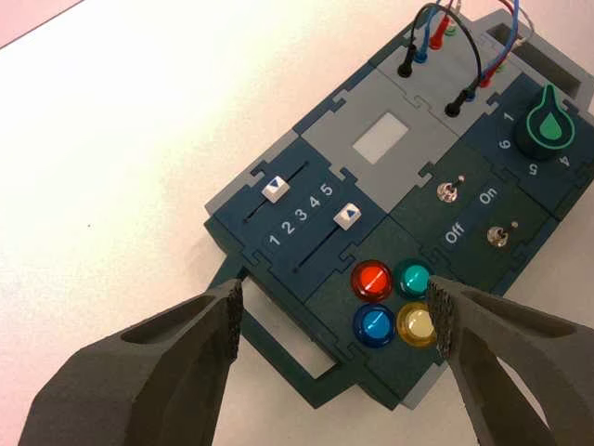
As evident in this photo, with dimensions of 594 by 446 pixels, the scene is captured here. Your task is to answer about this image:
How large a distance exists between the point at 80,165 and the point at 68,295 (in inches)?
5.11

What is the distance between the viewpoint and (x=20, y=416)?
0.34 metres

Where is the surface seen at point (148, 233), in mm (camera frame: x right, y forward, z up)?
(-144, 394, -10)

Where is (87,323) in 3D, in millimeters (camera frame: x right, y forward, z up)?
(-190, 368, -92)

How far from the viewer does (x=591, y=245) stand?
411 millimetres

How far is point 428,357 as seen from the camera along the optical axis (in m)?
0.30

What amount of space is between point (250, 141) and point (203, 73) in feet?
0.31

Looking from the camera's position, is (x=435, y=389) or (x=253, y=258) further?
(x=435, y=389)

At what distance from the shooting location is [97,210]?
1.305 ft

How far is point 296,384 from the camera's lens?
29.8 centimetres

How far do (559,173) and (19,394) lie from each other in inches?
19.98

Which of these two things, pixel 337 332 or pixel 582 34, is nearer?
pixel 337 332

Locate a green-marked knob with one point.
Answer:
[548, 125]

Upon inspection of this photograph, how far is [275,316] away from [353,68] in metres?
0.29

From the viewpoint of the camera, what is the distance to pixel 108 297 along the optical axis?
37.6 cm

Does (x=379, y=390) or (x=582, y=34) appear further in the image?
(x=582, y=34)

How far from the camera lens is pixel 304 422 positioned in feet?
1.15

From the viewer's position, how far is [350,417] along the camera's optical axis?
35.3 cm
